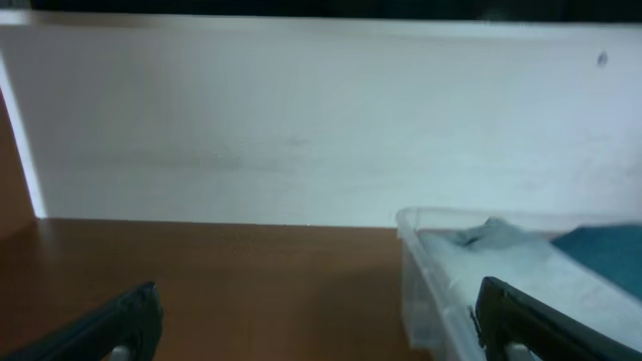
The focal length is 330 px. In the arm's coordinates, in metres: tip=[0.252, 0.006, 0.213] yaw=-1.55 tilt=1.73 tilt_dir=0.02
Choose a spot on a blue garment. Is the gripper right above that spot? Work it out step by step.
Blue garment: at (605, 247)
Spot straight below the gripper: below the picture
Error right in the picture: about 0.306 m
Error up in the picture: about 0.225 m
Picture right, in the arm's axes = (cos(yaw), sin(yaw)) = (cos(-1.55), sin(-1.55)) = (0.021, -1.000)
Picture up, in the arm's axes = (-sin(yaw), cos(yaw)) = (1.000, 0.021)
Move = error right * picture right + error up * picture up = 0.306 * (0.021, -1.000) + 0.225 * (1.000, 0.021) = (0.231, -0.301) m
Target = tip + move = (0.252, 0.006) + (0.231, -0.301) = (0.483, -0.295) m
Length of the move = sqrt(0.231^2 + (-0.301)^2) = 0.379 m
Lined up (within 0.02 m)? 0.379 >= 0.02, so no
